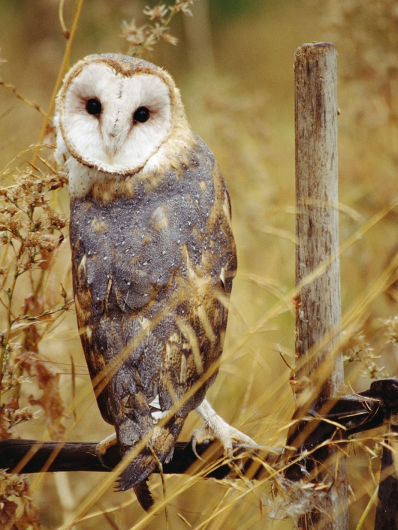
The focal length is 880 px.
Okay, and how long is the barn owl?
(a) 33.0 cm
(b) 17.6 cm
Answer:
a
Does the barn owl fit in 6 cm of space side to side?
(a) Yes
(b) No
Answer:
b
